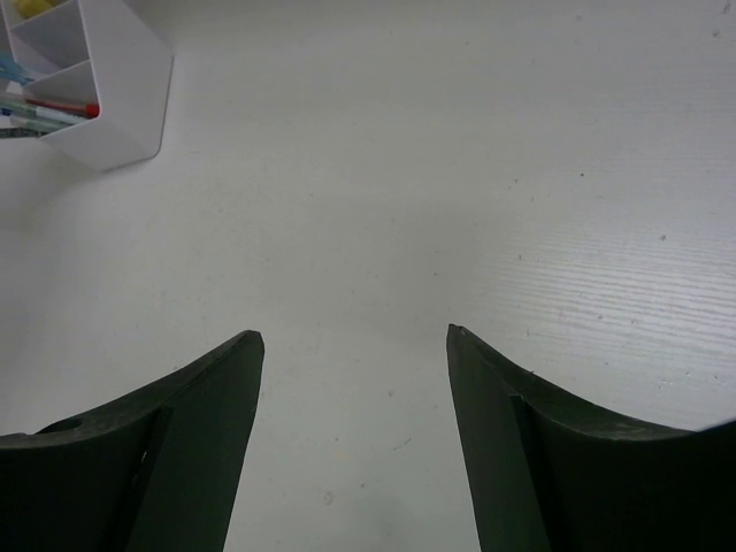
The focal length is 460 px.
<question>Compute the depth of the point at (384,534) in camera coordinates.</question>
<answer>29.1 cm</answer>
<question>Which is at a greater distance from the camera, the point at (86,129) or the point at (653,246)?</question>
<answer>the point at (86,129)</answer>
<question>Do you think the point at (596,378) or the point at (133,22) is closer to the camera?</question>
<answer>the point at (596,378)</answer>
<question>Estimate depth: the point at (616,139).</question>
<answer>31.1 cm</answer>
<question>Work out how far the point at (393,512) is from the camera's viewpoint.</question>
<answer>29.3 cm</answer>
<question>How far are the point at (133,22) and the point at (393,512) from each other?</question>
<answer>51.4 cm</answer>
